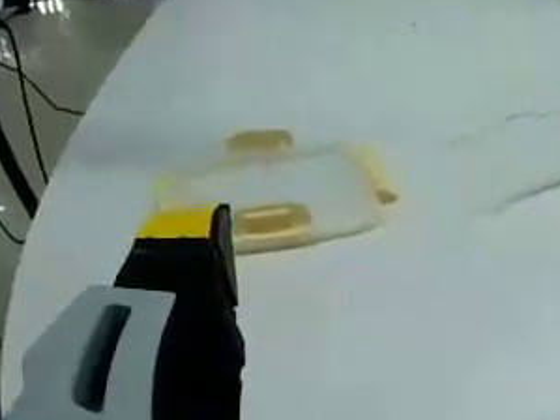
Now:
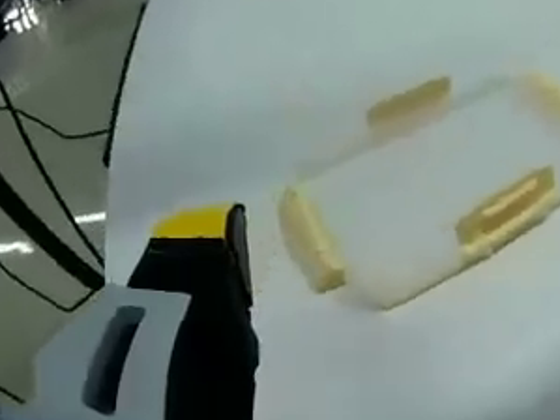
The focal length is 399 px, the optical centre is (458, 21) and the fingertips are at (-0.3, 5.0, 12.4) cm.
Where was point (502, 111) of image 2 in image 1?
[322, 168]
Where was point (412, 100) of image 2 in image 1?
[257, 140]
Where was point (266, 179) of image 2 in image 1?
[159, 173]
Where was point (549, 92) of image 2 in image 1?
[358, 162]
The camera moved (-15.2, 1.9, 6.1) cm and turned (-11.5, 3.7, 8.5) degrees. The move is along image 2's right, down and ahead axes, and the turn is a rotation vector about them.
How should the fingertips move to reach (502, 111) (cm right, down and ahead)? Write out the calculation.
Match in image 1: (322, 168)
Lens distortion: large, but it has little effect on this depth
Corrected for the turn = (322, 168) rotated by (11.5, -3.7, -8.5) degrees = (318, 104)
Disparity in x = 318 - 502 = -184 px
Pixels from centre = 318 - 458 = -140 px
Depth = (focal length · move right - pixels from centre · move ahead) / disparity = (399 · (-15.2) - (-140) · 6.1) / (-184) = (-6064.8 - (-854)) / (-184) = -5210.8 / (-184) = 28.3 cm
Right of the camera ≈ 3.2 cm
Down from the camera ≈ 6.6 cm
From the fingertips = (right, down, depth) - fingertips = (3.2, 6.6, 28.3) - (-0.3, 5.0, 12.4) = (3.5, 1.6, 15.9) cm
Between the fingers? no
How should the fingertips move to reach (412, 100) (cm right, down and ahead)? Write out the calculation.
Match in image 1: (257, 140)
Lens distortion: too large to triangulate
Depth ≈ 25.0 cm
Right of the camera ≈ -2.9 cm
Down from the camera ≈ 5.1 cm
From the fingertips = (right, down, depth) - fingertips = (-2.9, 5.1, 25.0) - (-0.3, 5.0, 12.4) = (-2.6, 0.1, 12.6) cm
Between the fingers? no
